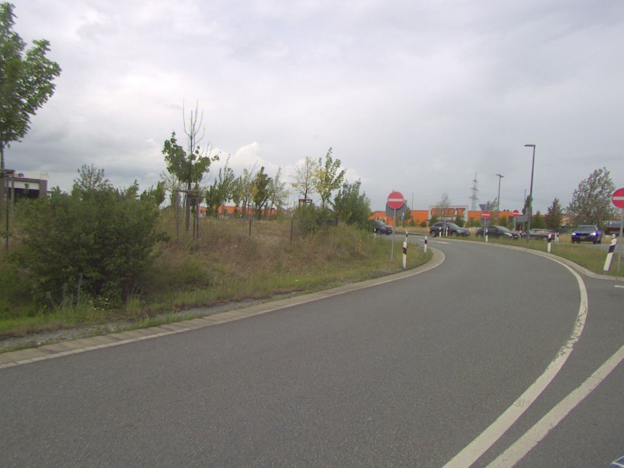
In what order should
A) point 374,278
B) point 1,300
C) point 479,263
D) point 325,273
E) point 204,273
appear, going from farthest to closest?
point 479,263 > point 325,273 > point 374,278 > point 204,273 > point 1,300

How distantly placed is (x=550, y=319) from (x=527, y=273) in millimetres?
8268

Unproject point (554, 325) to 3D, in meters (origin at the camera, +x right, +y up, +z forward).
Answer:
(3.96, -1.45, 7.78)

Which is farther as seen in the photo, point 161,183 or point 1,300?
point 161,183

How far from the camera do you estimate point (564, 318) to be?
853cm

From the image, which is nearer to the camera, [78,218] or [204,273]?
[78,218]

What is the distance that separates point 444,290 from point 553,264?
948cm

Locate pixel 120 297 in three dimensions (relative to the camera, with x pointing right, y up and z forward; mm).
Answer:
(-4295, -1378, 9649)

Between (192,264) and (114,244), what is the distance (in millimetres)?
4189

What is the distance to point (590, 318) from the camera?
27.8ft

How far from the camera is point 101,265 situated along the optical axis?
30.4 ft

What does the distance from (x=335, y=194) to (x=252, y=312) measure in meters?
29.6

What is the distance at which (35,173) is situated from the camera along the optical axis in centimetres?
4993

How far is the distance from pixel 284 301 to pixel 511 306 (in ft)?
15.6

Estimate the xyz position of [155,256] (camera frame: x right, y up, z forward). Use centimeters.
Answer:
(-410, -57, 1134)

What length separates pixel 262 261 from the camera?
53.2 ft

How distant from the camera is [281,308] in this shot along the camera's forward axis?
9.16 m

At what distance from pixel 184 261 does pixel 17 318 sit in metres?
6.00

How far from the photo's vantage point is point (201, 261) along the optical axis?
552 inches

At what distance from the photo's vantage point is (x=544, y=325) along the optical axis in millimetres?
7779

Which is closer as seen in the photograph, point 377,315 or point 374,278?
point 377,315

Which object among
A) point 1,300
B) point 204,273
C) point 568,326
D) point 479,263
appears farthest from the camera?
point 479,263

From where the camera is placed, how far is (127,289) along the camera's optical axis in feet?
33.4
